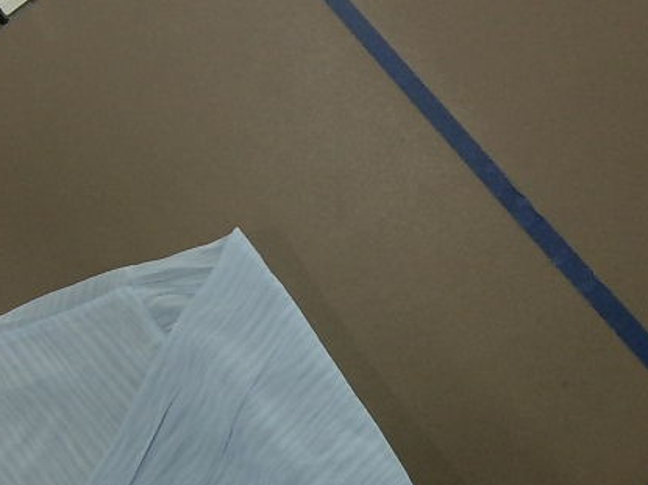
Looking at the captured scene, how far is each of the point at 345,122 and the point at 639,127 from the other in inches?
5.22

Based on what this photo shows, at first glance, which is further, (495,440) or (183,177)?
(183,177)

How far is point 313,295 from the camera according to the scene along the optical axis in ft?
1.086

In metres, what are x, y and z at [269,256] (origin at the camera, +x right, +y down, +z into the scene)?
(-0.026, 0.007, 0.343)

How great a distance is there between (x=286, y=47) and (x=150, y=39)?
8.1 centimetres

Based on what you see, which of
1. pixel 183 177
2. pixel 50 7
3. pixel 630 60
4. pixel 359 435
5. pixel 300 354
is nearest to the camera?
pixel 359 435

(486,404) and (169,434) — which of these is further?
(169,434)

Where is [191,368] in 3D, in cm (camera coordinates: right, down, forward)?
(-6.1, 5.8, 32.8)

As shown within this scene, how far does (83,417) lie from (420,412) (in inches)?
6.25

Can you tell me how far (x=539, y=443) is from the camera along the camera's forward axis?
287 mm

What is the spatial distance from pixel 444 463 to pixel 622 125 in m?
0.168

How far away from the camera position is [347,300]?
0.326 m

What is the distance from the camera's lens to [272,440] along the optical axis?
0.303 meters

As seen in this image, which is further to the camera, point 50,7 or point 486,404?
point 50,7

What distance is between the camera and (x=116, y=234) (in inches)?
14.47

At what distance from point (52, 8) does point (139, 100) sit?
0.095 meters

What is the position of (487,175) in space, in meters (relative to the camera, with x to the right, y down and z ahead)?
(0.074, -0.030, 0.332)

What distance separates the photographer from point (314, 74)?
1.221 ft

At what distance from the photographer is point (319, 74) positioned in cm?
37.1

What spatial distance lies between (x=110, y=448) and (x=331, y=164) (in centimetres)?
17.0

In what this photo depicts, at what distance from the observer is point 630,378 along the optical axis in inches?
11.34

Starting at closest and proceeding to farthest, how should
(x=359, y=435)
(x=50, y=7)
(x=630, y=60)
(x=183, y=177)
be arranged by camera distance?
(x=359, y=435) → (x=630, y=60) → (x=183, y=177) → (x=50, y=7)

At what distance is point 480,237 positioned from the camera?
1.056 feet
